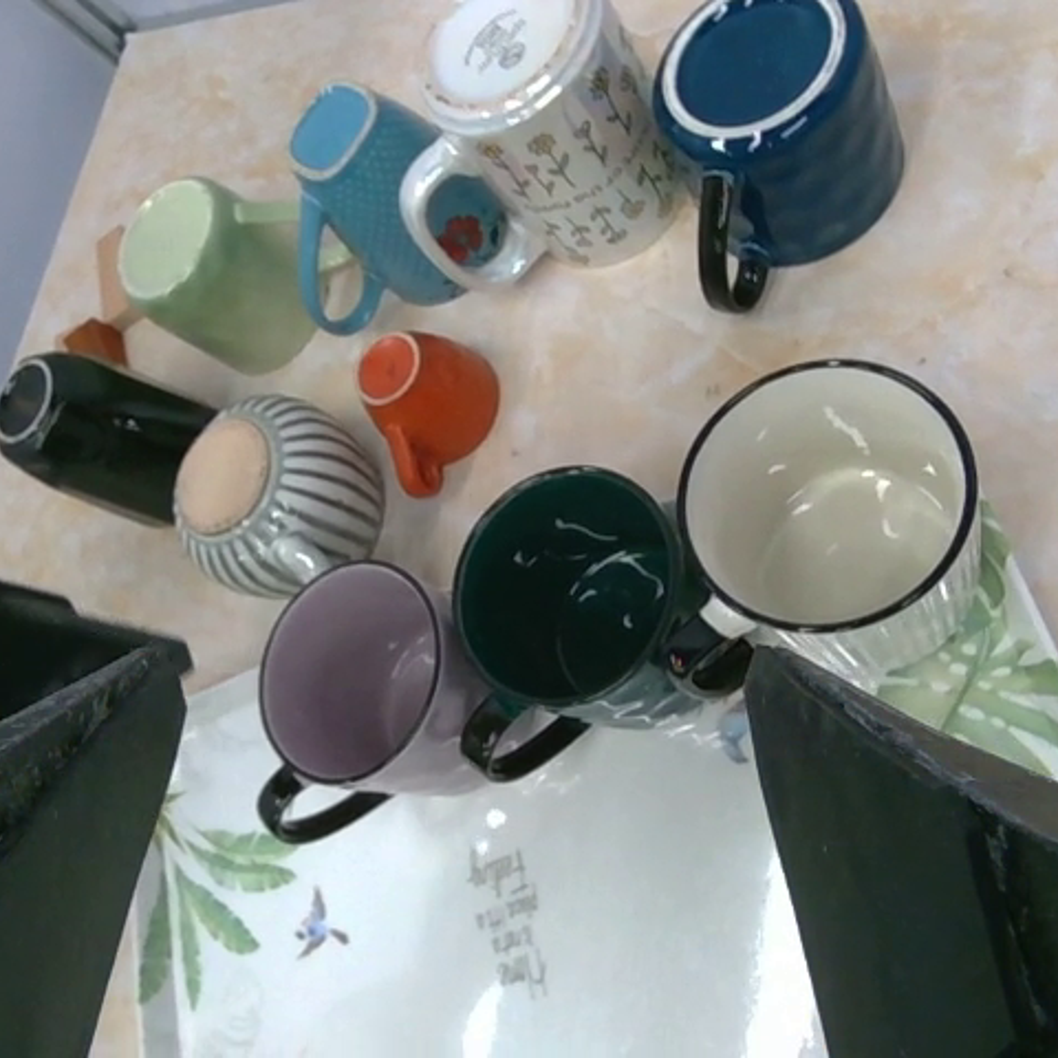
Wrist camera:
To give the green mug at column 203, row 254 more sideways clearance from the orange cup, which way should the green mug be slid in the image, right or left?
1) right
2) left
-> 2
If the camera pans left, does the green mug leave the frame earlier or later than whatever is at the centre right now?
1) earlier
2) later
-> 2
